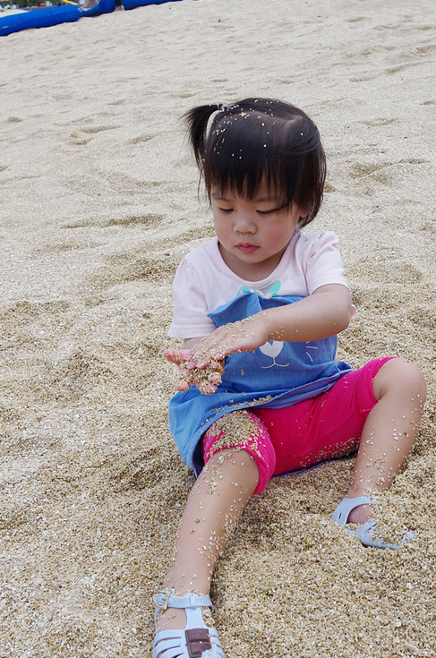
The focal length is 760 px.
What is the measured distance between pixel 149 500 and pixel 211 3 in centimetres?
807

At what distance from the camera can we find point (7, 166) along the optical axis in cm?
389

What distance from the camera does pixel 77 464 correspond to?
165cm

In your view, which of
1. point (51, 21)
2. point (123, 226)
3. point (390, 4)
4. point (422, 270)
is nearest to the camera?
point (422, 270)

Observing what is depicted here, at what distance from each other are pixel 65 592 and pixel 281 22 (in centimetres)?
631

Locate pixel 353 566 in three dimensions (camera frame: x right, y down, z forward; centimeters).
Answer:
(22, 39, 126)

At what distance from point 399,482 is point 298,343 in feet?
1.16

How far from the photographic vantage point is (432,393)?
1.73 metres

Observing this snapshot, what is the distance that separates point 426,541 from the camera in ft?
4.24

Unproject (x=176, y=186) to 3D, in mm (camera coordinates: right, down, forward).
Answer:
(-180, -627, 3344)

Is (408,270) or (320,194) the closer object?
(320,194)

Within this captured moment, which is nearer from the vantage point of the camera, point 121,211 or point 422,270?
point 422,270

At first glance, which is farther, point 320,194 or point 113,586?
point 320,194

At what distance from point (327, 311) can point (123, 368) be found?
71 centimetres

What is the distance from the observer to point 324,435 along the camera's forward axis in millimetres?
1587

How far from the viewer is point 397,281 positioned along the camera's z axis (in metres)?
2.31

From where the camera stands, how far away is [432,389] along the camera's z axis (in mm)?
1747

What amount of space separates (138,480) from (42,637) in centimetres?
44

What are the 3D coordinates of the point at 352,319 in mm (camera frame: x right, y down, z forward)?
(378, -28, 2132)

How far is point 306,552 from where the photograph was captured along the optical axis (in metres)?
1.31

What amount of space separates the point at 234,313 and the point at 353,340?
531 mm

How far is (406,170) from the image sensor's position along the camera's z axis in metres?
3.12

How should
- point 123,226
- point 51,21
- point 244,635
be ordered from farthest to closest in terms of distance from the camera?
point 51,21
point 123,226
point 244,635
